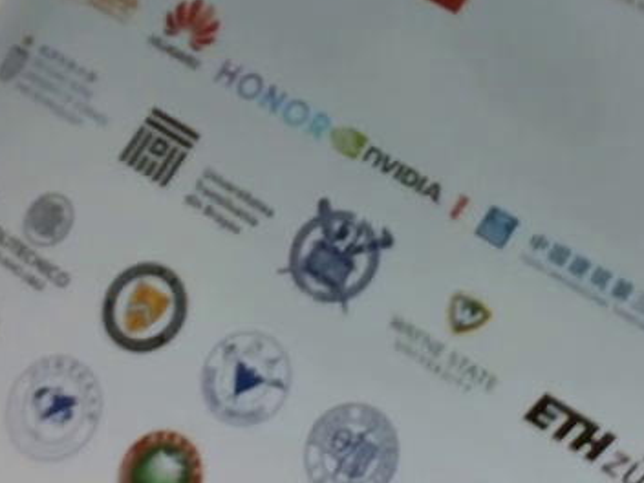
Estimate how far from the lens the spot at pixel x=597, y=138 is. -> 201 mm
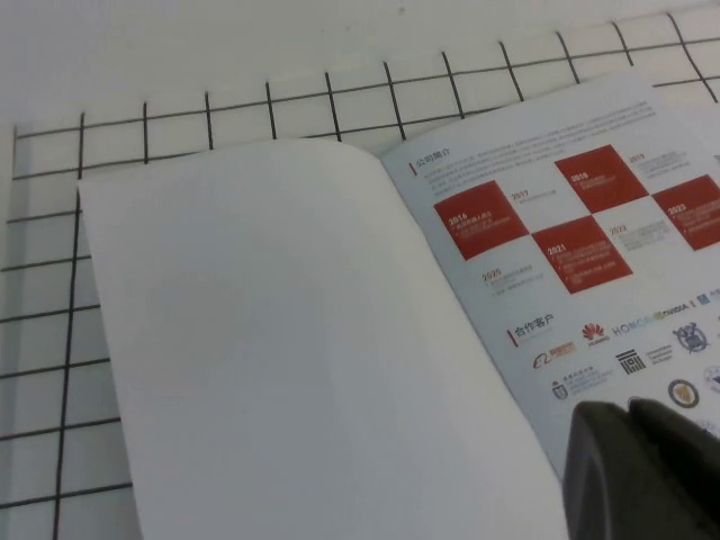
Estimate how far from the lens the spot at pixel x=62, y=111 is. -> 540 mm
